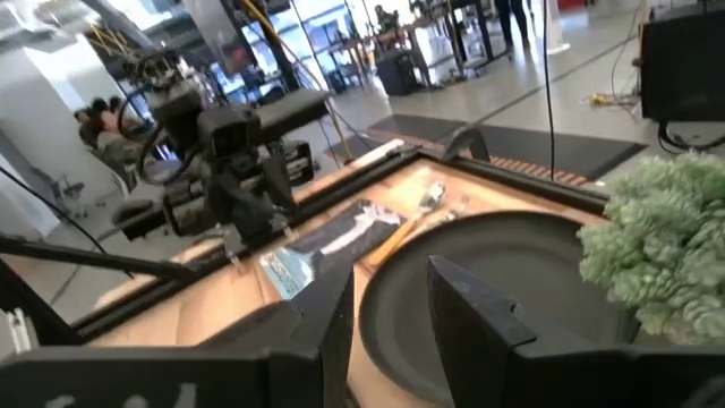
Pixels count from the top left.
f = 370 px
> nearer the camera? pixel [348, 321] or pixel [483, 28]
Pixel [348, 321].
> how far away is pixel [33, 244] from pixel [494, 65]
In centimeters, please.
468 cm.
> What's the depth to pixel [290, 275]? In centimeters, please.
54 cm.
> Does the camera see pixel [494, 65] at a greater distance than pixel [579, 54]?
Yes.
